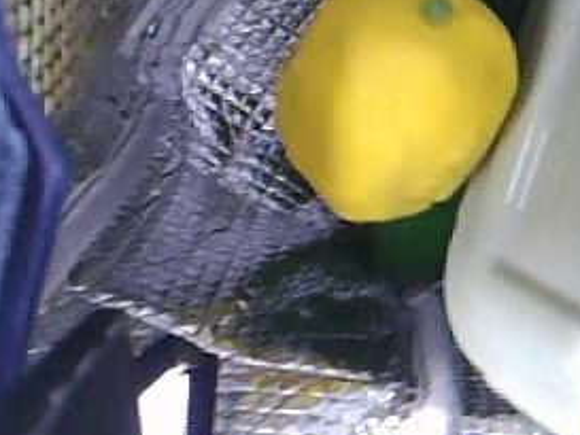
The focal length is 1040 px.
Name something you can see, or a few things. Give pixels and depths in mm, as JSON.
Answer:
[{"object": "lemon", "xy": [394, 92], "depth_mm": 202}]

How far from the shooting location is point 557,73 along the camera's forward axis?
201mm

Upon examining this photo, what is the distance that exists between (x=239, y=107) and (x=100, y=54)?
0.056 meters

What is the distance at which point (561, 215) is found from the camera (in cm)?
19.4

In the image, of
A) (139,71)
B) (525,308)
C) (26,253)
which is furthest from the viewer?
(139,71)

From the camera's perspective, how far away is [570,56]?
19.9cm

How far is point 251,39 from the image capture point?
0.276m

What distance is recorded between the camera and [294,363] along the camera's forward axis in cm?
22.6

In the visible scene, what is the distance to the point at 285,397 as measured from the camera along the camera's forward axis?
22.0 cm

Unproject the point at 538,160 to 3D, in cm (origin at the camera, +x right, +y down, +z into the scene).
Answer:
(4.9, -1.1, 20.2)

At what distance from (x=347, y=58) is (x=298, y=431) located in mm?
77

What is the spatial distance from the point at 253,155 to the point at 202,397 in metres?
0.082

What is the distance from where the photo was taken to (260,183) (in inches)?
11.04

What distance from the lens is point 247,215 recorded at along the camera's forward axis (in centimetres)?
27.0

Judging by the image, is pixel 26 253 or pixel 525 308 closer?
pixel 26 253

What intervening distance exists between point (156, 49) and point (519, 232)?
0.114 metres

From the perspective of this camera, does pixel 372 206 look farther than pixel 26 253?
Yes

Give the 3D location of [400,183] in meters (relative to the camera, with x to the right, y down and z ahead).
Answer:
(0.023, -0.007, 0.212)
